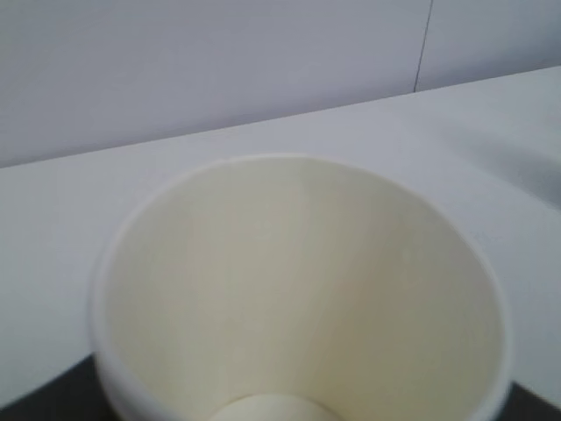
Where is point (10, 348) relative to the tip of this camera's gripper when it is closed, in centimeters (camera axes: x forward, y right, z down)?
(2.8, -9.4, 2.0)

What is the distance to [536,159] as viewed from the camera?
30.8 cm

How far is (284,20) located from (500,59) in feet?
1.05

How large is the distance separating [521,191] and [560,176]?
0.04 m

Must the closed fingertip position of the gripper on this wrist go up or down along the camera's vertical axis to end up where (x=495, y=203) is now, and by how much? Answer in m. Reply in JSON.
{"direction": "up", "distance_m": 0.027}

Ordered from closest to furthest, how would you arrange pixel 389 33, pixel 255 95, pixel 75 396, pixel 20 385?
pixel 75 396 < pixel 20 385 < pixel 255 95 < pixel 389 33

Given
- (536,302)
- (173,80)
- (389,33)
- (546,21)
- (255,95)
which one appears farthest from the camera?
(546,21)

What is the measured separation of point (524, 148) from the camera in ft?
1.06

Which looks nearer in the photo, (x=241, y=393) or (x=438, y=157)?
(x=241, y=393)

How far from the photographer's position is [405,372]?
0.10m

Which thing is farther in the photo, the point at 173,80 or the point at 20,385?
the point at 173,80

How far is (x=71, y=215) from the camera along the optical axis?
0.22 m

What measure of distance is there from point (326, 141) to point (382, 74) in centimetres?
14.6

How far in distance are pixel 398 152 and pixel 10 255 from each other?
24.1 centimetres

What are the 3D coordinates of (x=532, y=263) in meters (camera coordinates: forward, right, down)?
(0.204, 0.118, 0.032)

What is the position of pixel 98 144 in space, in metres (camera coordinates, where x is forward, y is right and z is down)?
(0.295, -0.124, -0.035)

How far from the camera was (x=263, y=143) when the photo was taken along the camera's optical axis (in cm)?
30.9

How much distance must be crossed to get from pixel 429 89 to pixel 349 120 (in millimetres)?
164

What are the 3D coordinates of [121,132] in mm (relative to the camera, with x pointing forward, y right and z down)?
(300, -110, -44)

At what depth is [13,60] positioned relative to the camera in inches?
9.60

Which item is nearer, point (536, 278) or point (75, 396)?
point (75, 396)

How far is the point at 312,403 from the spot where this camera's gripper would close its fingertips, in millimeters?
44

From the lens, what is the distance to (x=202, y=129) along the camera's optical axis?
0.34 m

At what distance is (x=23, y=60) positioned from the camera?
24.6 cm

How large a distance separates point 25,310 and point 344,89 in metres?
0.32

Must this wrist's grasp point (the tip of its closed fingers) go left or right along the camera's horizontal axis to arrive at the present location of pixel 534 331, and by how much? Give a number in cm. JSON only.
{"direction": "right", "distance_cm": 9.5}

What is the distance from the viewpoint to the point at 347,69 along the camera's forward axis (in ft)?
1.29
